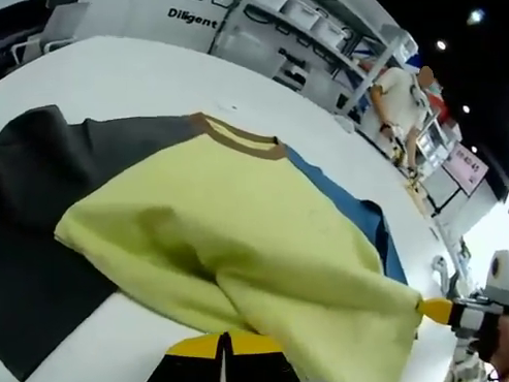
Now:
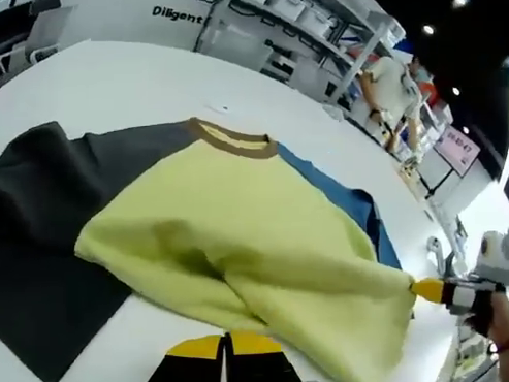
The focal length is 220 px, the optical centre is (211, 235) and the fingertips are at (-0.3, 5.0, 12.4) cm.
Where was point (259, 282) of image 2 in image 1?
[255, 287]
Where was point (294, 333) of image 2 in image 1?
[290, 346]
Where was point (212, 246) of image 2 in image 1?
[205, 243]
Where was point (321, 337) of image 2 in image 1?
[320, 352]
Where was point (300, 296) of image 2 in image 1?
[299, 306]
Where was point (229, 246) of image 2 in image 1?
[225, 245]
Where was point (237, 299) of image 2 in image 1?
[229, 303]
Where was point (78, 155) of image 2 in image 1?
[74, 138]
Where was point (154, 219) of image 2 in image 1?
[145, 209]
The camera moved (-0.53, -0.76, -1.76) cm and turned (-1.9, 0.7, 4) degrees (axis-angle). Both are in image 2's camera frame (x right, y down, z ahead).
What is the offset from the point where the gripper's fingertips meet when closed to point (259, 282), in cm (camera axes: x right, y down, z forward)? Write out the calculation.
Same point in image 1: (255, 287)
Lens distortion: small
With the camera's turn undone = (255, 287) rotated by (1.9, -0.7, -4) degrees = (255, 276)
Shift in y = 276 - 282 = -6 px, too small to triangulate
Estimated depth: about 15.0 cm
Right of the camera: about 3.4 cm
Down from the camera: about 3.3 cm
From the fingertips = (right, down, depth) - fingertips = (3.4, 3.3, 15.0) - (-0.3, 5.0, 12.4) = (3.7, -1.7, 2.6) cm
Would the fingertips close on that exact spot? no
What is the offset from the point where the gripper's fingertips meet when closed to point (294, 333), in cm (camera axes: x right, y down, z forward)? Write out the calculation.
Same point in image 1: (290, 346)
Lens distortion: too large to triangulate
Estimated depth: about 13.9 cm
Right of the camera: about 6.0 cm
Down from the camera: about 7.1 cm
From the fingertips = (right, down, depth) - fingertips = (6.0, 7.1, 13.9) - (-0.3, 5.0, 12.4) = (6.3, 2.1, 1.5) cm
Would the fingertips close on that exact spot? no
